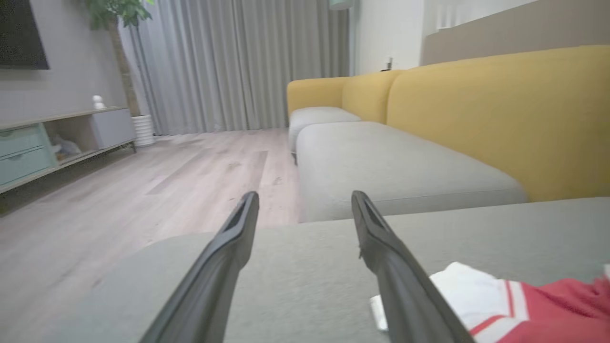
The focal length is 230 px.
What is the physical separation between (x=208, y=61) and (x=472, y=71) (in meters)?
3.384

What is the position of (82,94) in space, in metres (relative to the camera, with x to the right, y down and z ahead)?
(-2.255, -0.884, 2.247)

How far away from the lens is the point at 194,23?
307.1 cm

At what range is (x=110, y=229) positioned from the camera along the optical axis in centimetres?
111.5

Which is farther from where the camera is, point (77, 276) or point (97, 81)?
point (97, 81)

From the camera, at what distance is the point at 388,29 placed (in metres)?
2.098

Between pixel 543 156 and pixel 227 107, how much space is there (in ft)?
11.746

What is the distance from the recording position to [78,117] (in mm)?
1937

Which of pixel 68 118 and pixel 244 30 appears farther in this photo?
pixel 244 30

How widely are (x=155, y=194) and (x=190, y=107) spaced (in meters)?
2.409

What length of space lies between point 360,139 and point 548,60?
60.7cm

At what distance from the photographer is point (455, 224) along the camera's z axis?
1.217 feet

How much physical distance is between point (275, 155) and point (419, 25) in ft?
4.955

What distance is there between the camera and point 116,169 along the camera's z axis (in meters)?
2.038

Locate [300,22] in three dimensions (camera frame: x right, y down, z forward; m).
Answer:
(-0.058, -2.216, 3.191)

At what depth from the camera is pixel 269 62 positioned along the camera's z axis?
3343mm

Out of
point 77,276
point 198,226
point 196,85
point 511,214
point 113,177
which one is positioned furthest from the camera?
point 196,85

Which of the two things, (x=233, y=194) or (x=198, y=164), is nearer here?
(x=233, y=194)

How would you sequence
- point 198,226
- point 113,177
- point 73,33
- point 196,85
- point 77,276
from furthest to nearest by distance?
point 196,85 > point 73,33 > point 113,177 > point 198,226 > point 77,276

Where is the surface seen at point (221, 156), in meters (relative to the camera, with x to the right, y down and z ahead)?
(-0.815, -0.247, 2.262)

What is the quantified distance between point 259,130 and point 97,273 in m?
2.903

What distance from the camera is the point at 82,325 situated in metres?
0.245

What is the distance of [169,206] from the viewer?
52.06 inches
